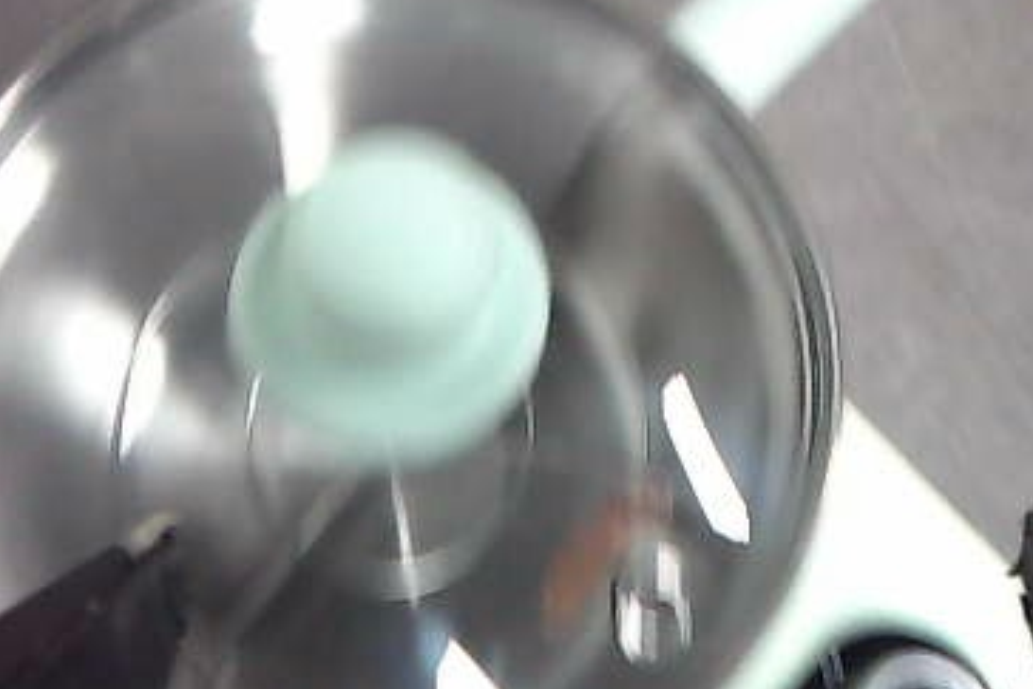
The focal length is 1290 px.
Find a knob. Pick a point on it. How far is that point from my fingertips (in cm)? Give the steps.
Where the fingertips would meet: pixel (615, 557), depth: about 12.3 cm
Knob: pixel (390, 290), depth: about 18.0 cm
Forward = object depth - fingertip depth = 18.0 - 12.3 = 5.7 cm
Right of the fingertips: about -3.1 cm
Down from the fingertips: about -2.4 cm
Distance = sqrt(forward^2 + right^2 + down^2) = sqrt(5.7^2 + (-3.1)^2 + (-2.4)^2) = 6.9 cm
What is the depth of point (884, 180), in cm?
41.5
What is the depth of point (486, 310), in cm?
19.3
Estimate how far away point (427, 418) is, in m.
0.195
